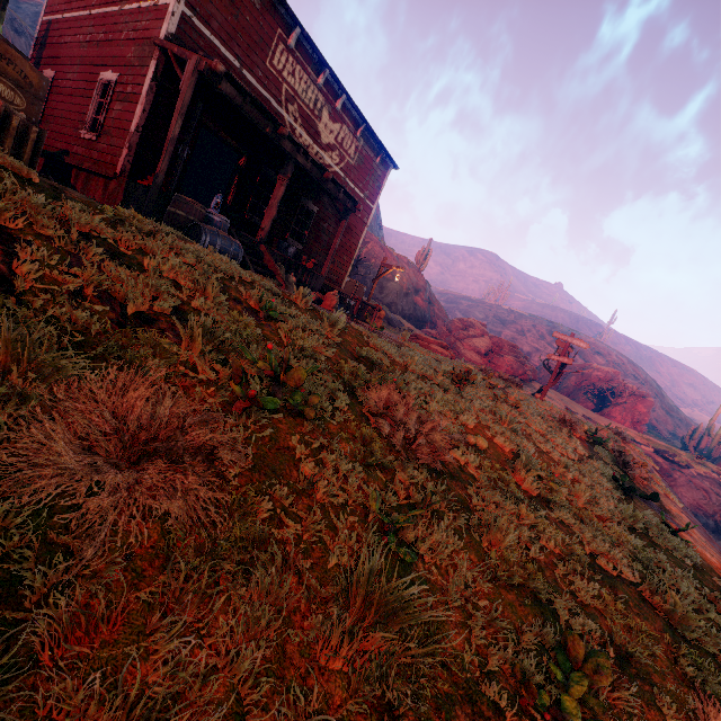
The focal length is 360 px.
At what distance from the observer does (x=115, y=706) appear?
4.11 ft

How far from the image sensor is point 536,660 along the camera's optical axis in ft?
8.18

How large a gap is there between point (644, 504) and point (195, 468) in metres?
10.2

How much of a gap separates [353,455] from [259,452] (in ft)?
3.20

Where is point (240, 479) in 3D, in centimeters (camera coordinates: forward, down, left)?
(249, 82, 83)

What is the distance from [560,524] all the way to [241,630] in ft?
14.4

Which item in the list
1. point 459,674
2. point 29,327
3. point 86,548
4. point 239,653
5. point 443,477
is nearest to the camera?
point 86,548

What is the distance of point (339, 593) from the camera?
6.77ft

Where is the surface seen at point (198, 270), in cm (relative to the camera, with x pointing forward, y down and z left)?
(451, -112, 202)

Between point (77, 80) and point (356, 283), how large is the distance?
11823 mm

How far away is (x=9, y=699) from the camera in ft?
4.01

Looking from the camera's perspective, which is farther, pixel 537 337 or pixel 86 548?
pixel 537 337

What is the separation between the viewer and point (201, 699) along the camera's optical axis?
1418 mm

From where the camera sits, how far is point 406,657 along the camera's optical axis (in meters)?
2.00

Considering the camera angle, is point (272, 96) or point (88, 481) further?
point (272, 96)

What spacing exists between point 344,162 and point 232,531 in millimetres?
14859

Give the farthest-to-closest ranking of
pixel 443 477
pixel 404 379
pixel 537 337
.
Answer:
pixel 537 337, pixel 404 379, pixel 443 477

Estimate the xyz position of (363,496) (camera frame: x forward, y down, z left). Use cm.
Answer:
(304, 115, -2)

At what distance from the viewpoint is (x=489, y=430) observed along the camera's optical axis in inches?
254

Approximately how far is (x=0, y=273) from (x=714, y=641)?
7.28m

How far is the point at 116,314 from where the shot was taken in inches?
120

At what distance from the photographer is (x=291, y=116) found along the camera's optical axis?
1148 centimetres

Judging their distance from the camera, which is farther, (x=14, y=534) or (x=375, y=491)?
(x=375, y=491)
